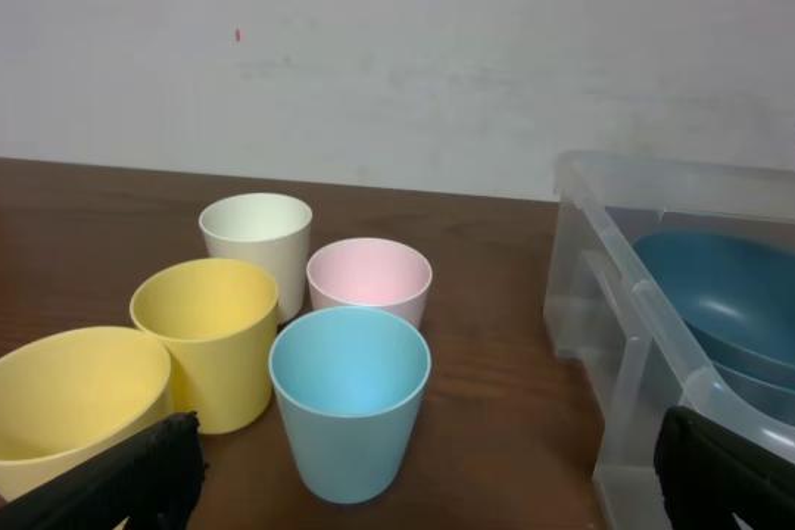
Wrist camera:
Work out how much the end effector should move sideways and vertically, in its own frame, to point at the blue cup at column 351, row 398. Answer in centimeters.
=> 4.2 centimeters left; 12.7 centimeters down
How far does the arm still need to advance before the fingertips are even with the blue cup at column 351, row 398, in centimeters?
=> Around 15.4 centimeters
